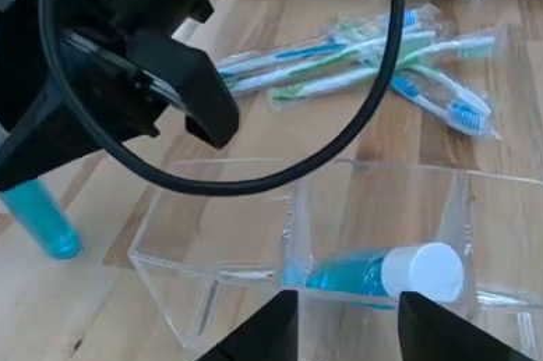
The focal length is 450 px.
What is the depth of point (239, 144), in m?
0.327
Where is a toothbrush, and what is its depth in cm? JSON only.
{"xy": [247, 84], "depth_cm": 36.7}
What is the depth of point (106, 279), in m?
0.256
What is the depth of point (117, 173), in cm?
31.2
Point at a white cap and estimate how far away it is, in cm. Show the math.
Position in the image: (422, 269)
Endpoints: (381, 272), (462, 272)
Size in the image = 462 − 381 = 81 px
Actual size ≈ 2.7 cm
Depth = focal length × actual size ÷ size in the image = 450 × 2.7 ÷ 81 = 15.0 cm
